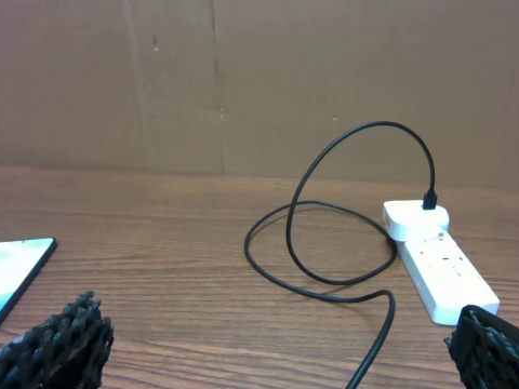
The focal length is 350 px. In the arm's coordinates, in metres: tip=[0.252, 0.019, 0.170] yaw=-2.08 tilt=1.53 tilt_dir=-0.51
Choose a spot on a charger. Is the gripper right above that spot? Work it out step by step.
Charger: at (449, 282)
Going straight down, the gripper lands: below the image
Error right in the image ≈ 0.158 m
Error up in the image ≈ 0.198 m
Image right, in the arm's axes = (cos(yaw), sin(yaw)) = (cos(-2.08), sin(-2.08)) = (-0.487, -0.873)
Image up, in the arm's axes = (-sin(yaw), cos(yaw)) = (0.873, -0.487)
Move = error right × image right + error up × image up = 0.158 × (-0.487, -0.873) + 0.198 × (0.873, -0.487) = (0.096, -0.234) m
Goal = tip + move = (0.252, 0.019) + (0.096, -0.234) = (0.348, -0.215) m
Distance to move = √(0.096² + (-0.234)²) = 0.253 m
Lined up (within 0.02 m)? 0.253 ≥ 0.02, so no
